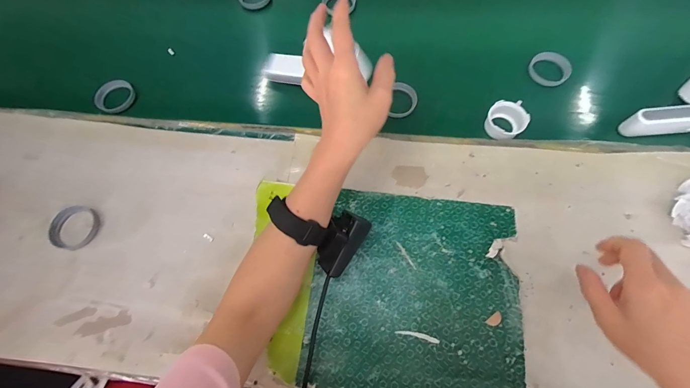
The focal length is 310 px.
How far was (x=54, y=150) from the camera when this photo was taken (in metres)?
0.449

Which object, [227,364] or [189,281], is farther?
[189,281]

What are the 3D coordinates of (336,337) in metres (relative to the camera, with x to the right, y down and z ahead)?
(-0.010, 0.168, 0.364)

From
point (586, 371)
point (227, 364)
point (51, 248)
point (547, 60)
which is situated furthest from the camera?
point (547, 60)

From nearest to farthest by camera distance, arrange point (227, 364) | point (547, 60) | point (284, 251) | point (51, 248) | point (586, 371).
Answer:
point (227, 364) < point (284, 251) < point (586, 371) < point (51, 248) < point (547, 60)

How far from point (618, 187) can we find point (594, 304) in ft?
0.674

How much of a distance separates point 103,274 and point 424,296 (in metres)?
0.409

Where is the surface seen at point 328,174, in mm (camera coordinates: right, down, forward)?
(-16, -19, 293)

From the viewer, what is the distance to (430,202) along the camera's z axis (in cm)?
41.6

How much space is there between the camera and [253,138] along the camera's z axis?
18.15 inches

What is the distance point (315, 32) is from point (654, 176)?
1.545 ft

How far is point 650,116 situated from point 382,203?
37.9 cm

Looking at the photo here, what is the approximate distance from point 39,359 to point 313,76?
451 millimetres

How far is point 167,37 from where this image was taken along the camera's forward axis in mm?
1055

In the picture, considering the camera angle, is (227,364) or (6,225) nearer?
(227,364)

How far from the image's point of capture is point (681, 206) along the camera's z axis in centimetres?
38.2

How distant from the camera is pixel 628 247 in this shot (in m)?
0.294

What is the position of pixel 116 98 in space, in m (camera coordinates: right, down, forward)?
(-0.393, -0.164, 0.537)

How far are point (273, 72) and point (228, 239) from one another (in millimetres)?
270

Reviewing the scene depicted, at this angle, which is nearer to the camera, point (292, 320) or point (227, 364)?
point (227, 364)

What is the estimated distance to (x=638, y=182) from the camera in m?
0.412

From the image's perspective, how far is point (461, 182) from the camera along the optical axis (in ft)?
1.387

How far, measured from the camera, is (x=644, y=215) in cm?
40.0
